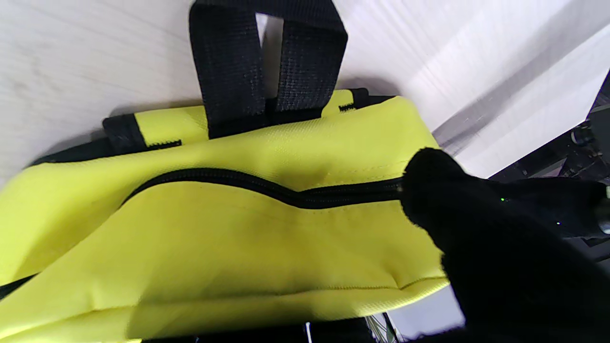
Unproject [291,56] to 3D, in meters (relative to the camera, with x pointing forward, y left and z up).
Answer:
(0.098, 0.001, 0.043)

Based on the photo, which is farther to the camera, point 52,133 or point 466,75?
point 466,75

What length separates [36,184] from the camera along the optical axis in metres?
0.088

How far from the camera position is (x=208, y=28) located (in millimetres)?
86

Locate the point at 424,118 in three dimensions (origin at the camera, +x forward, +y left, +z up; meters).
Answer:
(0.224, -0.112, 0.046)

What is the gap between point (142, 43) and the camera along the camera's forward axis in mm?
88

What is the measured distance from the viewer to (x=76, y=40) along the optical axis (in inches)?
3.12

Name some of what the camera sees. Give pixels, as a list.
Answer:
- yellow bag [214,257]
- shut black zipper [239,184]

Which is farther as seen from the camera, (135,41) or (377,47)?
(377,47)

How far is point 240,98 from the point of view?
0.106m

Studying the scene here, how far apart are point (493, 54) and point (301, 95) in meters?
0.166

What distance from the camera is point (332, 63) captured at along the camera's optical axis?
105 mm

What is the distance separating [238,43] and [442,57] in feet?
0.454

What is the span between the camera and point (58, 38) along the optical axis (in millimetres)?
77

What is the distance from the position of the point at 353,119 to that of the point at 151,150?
0.088 meters

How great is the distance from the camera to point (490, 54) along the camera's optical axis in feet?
0.605

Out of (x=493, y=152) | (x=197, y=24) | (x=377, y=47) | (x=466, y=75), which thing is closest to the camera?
(x=197, y=24)

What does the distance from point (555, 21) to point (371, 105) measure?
17.7 cm
